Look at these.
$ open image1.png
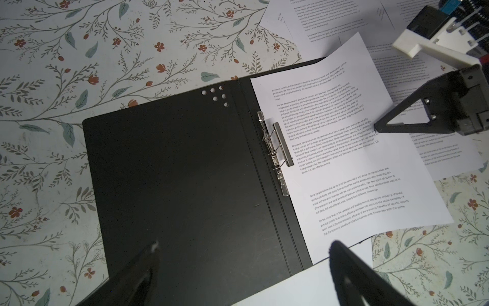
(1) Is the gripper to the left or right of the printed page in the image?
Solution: left
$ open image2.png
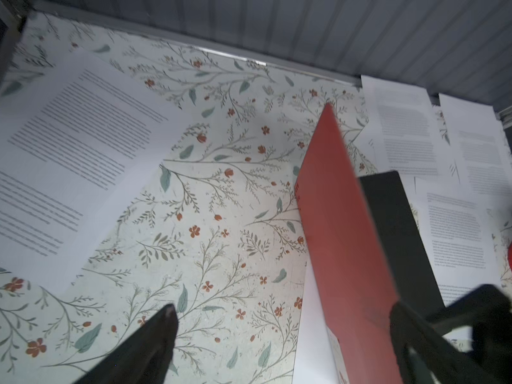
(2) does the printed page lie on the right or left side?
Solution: left
